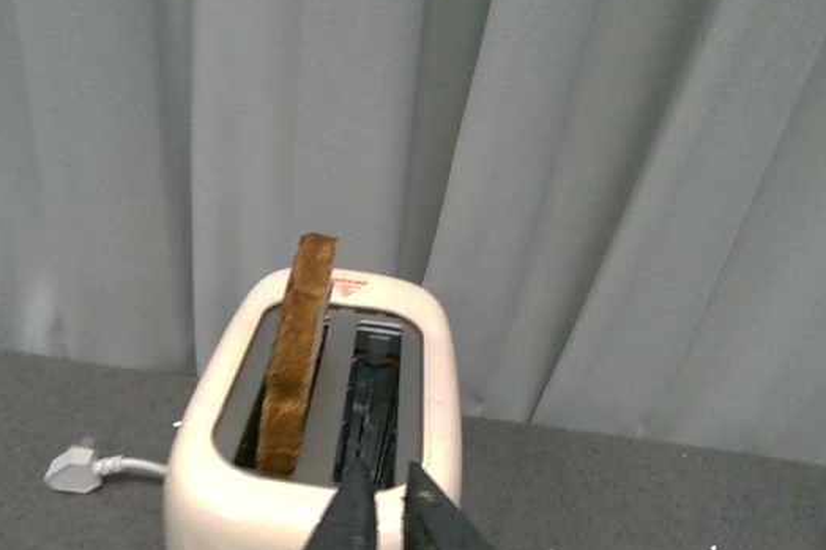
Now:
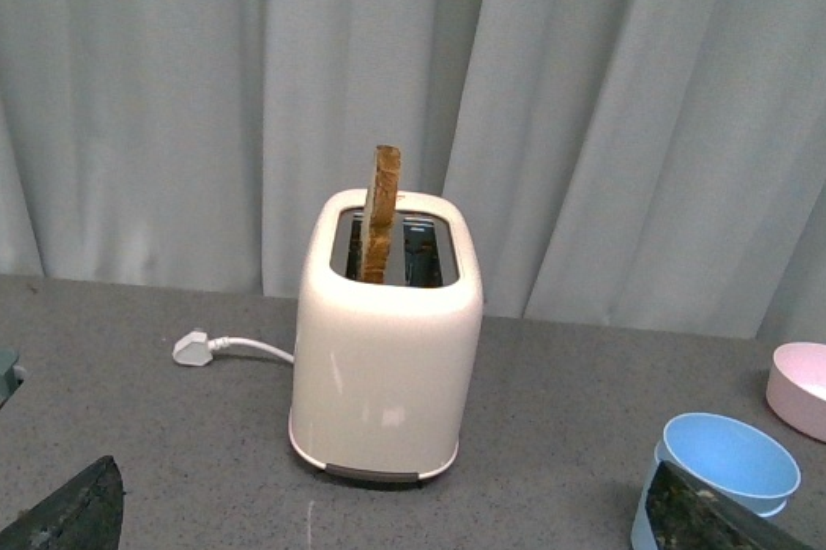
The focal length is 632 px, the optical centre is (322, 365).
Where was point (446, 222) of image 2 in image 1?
[420, 334]
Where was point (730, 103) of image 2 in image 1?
out of view
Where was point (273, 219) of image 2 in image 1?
[206, 284]
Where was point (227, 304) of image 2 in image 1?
[146, 389]
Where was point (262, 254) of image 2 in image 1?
[194, 326]
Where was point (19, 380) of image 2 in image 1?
out of view
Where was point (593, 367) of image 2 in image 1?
[622, 509]
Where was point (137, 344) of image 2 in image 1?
[10, 450]
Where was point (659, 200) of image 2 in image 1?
[724, 289]
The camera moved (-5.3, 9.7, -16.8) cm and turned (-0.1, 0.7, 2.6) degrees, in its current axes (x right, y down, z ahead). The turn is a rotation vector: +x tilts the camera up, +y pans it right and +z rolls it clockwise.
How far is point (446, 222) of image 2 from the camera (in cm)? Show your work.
Match in image 1: (420, 334)
Lens distortion: small
Corrected for the turn = (420, 334) rotated by (0.1, -0.7, -2.6) degrees = (411, 329)
Parallax in y = 329 − 222 = 107 px
Pixels from centre = 329 − 365 = -36 px
Depth = (focal length × move down − pixels from centre × move ahead) / parallax = (632 × 9.7 − (-36) × (-16.8)) / 107 = (6130.4 − 604.8) / 107 = 5525.6 / 107 = 51.6 cm
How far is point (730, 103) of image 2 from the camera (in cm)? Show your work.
Match in image 1: out of view, so can't triangulate
Estimated depth ≈ 57.9 cm
